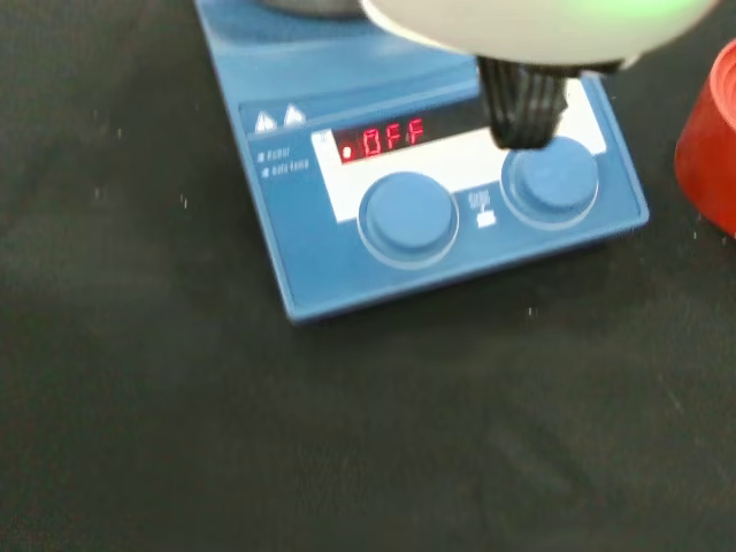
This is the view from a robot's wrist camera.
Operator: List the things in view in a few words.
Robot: Blue device with knobs, red object, white and black gripper part, dark surface
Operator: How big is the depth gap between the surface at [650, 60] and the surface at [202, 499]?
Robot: That's about 0.114 meters.
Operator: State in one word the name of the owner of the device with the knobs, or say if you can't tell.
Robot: Unknown
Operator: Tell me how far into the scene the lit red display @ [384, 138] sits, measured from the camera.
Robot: Around 0.306 meters.
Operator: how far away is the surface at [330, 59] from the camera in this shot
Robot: Looks like 0.317 meters.
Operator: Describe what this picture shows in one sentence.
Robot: A blue device with two round knobs and a lit display sits on a dark surface, with part of a white and black gripper above it and a red object at the right edge.
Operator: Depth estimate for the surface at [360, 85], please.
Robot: Its depth is about 0.313 meters.
